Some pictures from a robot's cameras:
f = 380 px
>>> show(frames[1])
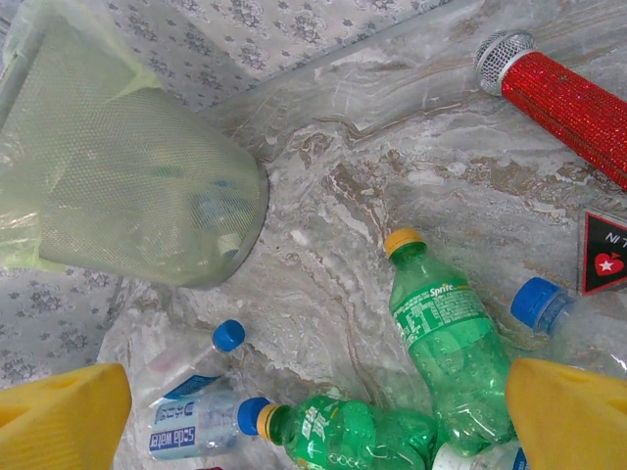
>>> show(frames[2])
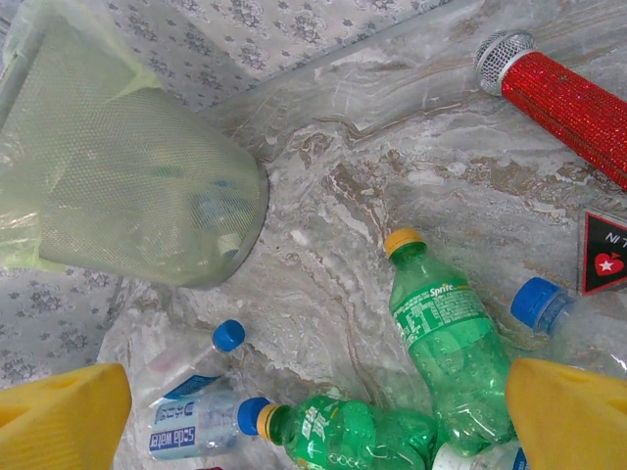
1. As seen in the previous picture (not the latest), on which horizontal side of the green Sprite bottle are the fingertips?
left
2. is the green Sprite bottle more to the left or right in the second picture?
right
